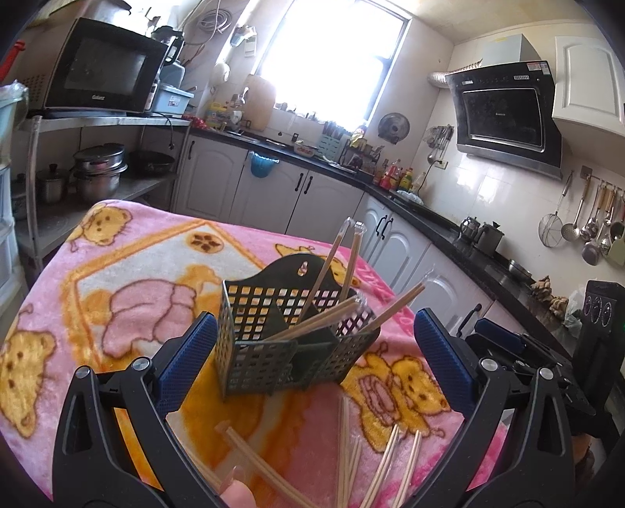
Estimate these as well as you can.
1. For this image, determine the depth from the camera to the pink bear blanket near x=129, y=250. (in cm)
36.2
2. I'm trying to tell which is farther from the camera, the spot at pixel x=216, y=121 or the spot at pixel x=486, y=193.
spot at pixel x=216, y=121
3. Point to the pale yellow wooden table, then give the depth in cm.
Pale yellow wooden table not visible
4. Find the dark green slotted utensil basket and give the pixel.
x=253, y=364
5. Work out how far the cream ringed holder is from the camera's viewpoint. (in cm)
Not in this picture
